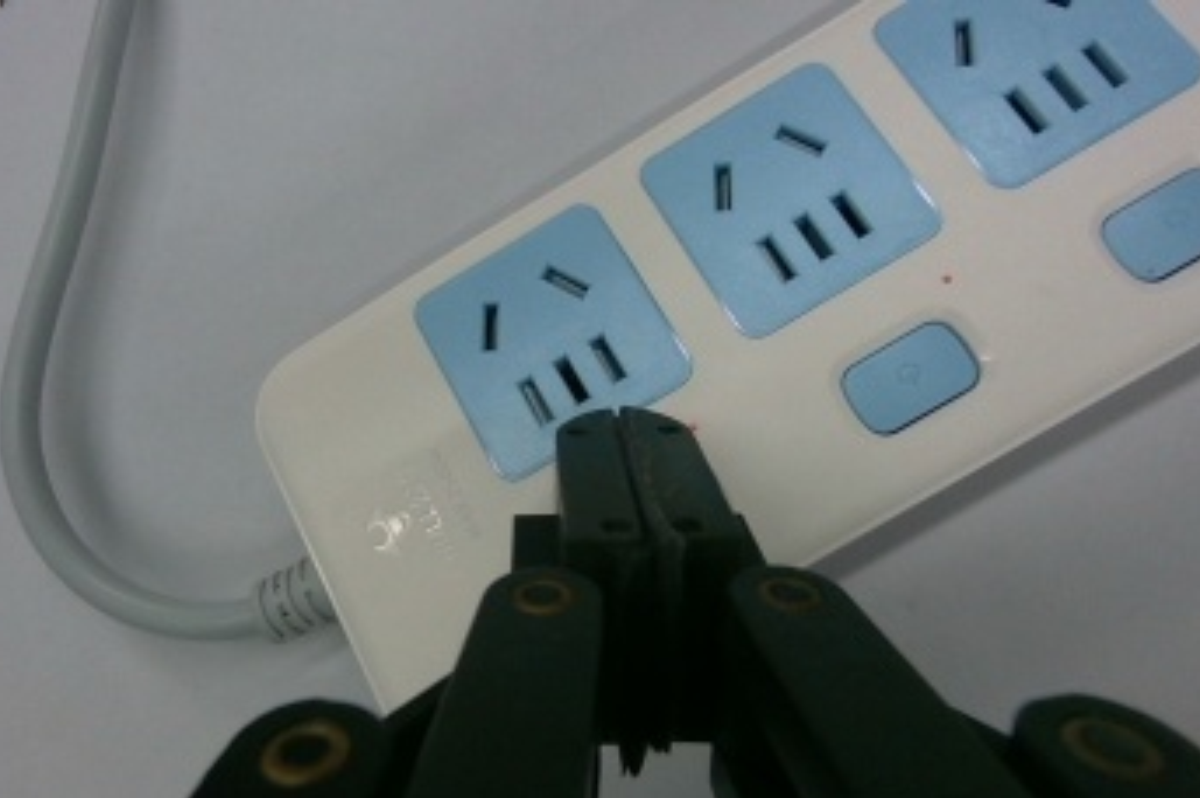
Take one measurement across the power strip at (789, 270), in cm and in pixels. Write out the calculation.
Physical size ≈ 7.0 cm
Endpoints: (695, 103), (918, 499)
Size in pixels = √((918 - 695)² + (499 - 103)²) = 454 px
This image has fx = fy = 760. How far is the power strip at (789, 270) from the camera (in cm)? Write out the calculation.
Depth = focal length × physical size / size in pixels = 760 × 7.0 / 454 = 11.7 cm
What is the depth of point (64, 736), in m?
0.153
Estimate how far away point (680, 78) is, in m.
0.156
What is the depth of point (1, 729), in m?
0.156
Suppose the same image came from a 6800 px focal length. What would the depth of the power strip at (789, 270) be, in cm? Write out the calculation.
Depth = focal length × physical size / size in pixels = 6800 × 7.0 / 454 = 104.8 cm
